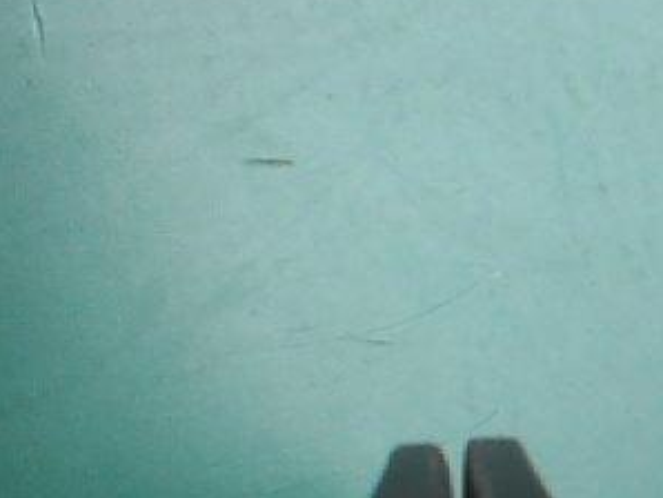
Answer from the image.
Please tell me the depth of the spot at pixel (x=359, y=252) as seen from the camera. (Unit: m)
0.217 m
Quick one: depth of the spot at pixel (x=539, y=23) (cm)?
23.0 cm
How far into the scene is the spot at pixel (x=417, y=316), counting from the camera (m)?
0.215 m
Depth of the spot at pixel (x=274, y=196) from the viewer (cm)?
21.7 cm
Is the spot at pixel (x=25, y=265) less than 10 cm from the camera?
no
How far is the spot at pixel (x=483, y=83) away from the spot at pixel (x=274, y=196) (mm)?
50 mm
